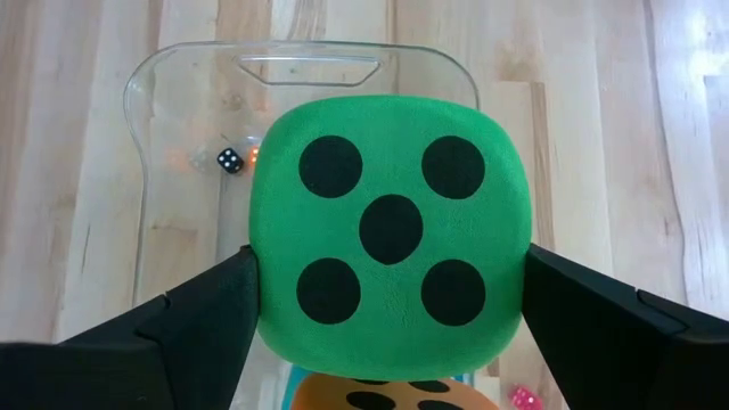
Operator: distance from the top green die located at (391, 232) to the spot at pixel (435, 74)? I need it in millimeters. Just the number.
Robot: 229
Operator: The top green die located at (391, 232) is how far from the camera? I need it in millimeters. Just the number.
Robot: 98
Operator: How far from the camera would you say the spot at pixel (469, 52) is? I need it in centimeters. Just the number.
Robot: 29.6
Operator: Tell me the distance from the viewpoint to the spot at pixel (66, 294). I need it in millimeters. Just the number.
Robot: 259
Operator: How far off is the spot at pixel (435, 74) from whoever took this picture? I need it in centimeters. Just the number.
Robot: 29.2
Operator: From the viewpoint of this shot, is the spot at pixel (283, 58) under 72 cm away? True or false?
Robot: True.
